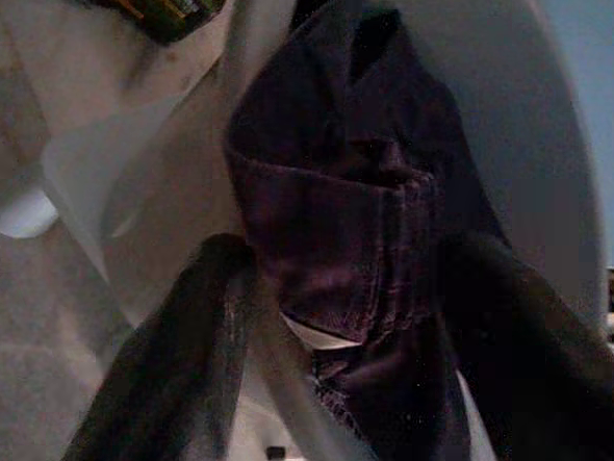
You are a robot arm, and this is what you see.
Which sits in front relative to the camera, the point at 194,336 or the point at 359,454? the point at 194,336
Find the depth of the point at 177,287. Give it in centimeters. around 7.5cm
If I'm looking through this camera, how far away is the point at 402,444? Give it in centimeters. around 9.8cm
Is the distance from the camera to the dark garment at pixel 338,240 smaller than the distance from the camera to the point at 23,73? (Y/N) Y
Straight-line distance, the point at 23,73 to the dark garment at pixel 338,240? Give it in centimeters. around 66.8cm
Can you estimate how far the point at 410,428 is from the point at 194,336? Give it in centimeters. around 6.1cm
Looking at this photo, what's the depth of the point at 371,335? Give it in centimeters. around 9.1cm
Can you tell how far the point at 410,428 is from the camera? Give it in centimeters. around 9.8cm
